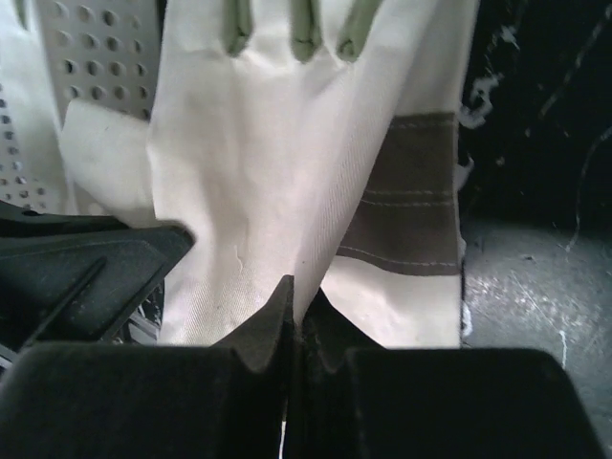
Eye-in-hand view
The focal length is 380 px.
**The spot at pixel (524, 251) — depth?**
0.164 m

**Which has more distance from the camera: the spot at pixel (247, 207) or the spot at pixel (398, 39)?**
the spot at pixel (247, 207)

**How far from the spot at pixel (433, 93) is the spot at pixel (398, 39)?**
0.041 m

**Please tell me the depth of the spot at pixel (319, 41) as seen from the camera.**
0.162 m

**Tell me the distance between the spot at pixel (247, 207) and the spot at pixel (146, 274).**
0.053 m

